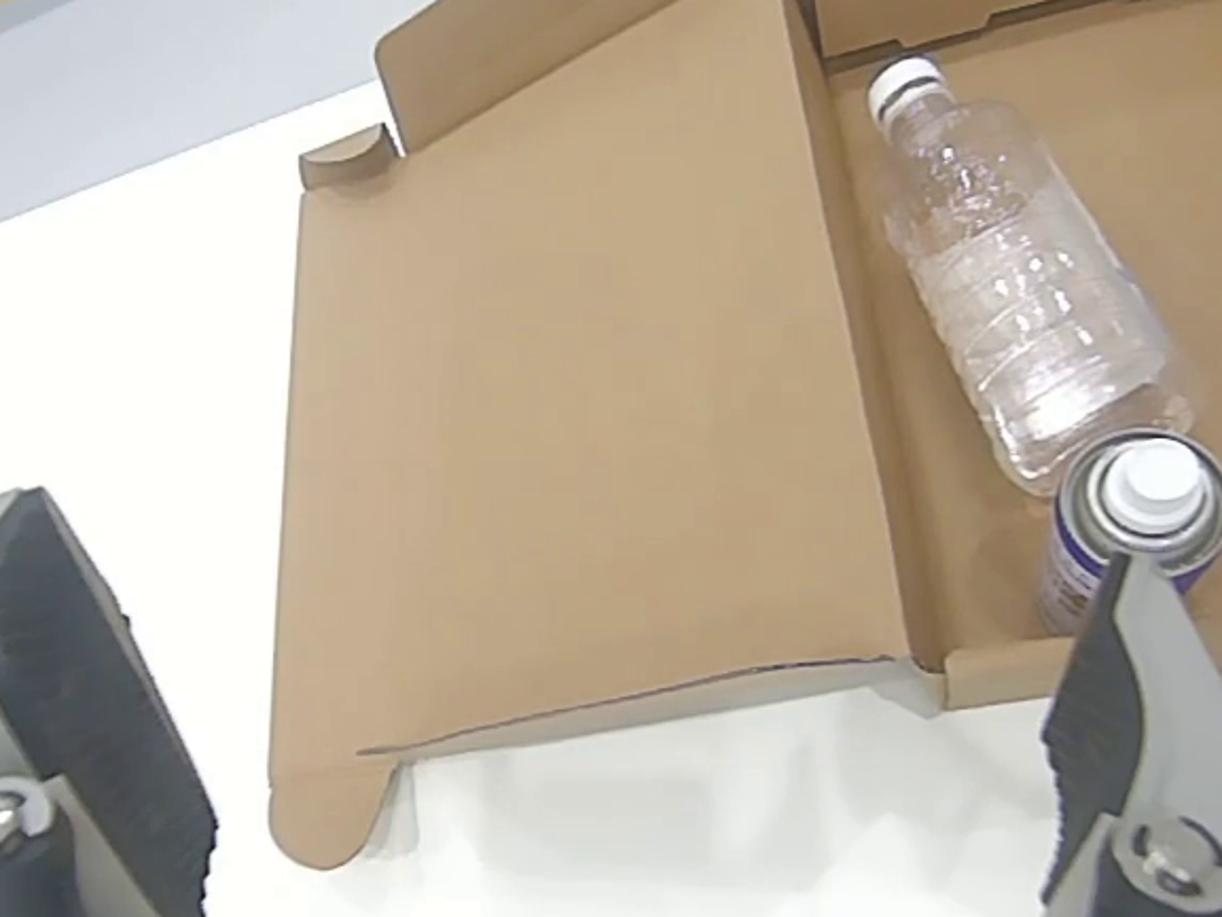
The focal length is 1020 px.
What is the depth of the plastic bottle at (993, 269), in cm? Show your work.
True size ~ 6.3 cm
Opposite edges: (924, 304), (1096, 218)
Apparent size = sqrt((1096 - 924)**2 + (304 - 218)**2) = 192 px
Distance from the camera = focal length * true size / apparent size = 1020 * 6.3 / 192 = 33.5 cm
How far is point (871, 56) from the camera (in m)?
0.461
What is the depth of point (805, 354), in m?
0.354
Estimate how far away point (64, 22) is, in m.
2.148
